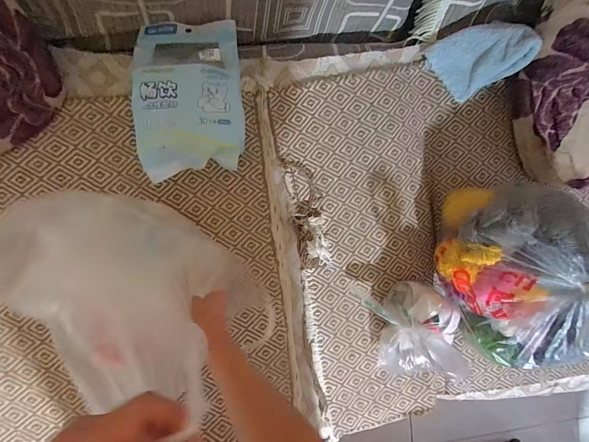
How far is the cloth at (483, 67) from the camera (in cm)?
48.9
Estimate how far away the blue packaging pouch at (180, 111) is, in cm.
44.9
